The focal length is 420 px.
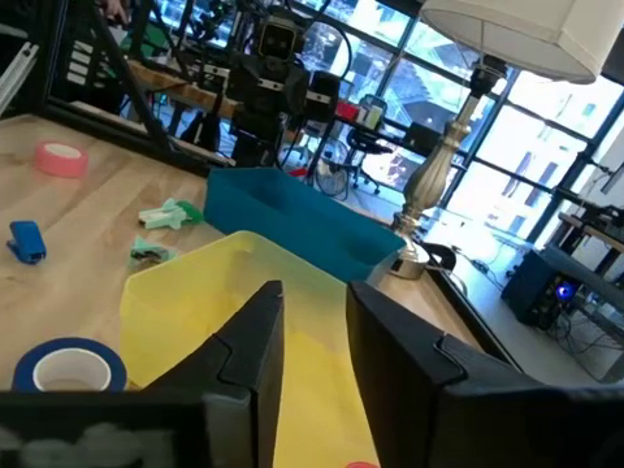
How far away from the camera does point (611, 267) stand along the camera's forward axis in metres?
3.491

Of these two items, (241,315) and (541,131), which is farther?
(541,131)

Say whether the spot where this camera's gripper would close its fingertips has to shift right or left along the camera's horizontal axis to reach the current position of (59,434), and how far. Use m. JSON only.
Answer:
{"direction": "left", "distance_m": 0.025}

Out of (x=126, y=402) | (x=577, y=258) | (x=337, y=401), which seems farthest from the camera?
(x=577, y=258)

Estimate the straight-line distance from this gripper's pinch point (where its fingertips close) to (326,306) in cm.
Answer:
31.1

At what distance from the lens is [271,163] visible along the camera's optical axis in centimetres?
72.9

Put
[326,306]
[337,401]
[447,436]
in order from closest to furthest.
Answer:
1. [447,436]
2. [337,401]
3. [326,306]

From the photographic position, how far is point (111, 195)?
0.520 meters

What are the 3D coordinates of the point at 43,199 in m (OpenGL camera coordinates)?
(-0.296, 0.038, -0.445)

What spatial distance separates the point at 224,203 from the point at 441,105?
13.957 feet

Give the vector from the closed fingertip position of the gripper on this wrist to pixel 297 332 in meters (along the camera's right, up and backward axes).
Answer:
(-0.019, -0.080, -0.316)

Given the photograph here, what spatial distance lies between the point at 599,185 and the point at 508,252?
99.2 centimetres

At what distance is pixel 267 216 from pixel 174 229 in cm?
11.5

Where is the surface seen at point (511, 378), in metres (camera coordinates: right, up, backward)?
(0.029, -0.021, -0.064)

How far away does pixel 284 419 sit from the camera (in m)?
0.315

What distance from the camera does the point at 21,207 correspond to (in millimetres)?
414

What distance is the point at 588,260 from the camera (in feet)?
11.897

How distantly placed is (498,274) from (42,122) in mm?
4022

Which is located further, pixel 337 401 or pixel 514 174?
pixel 514 174

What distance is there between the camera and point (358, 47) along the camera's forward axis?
422.5 cm

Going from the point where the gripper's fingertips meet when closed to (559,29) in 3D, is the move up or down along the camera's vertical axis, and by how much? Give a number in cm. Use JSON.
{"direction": "up", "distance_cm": 24.4}

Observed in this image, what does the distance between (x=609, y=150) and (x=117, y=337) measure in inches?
186.98

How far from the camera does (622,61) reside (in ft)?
13.141

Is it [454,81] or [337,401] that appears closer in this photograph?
[337,401]

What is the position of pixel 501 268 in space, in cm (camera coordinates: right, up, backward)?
(175.0, -31.9, -404.3)

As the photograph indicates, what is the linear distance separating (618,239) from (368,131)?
2264mm

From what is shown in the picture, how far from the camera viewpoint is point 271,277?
0.426 m
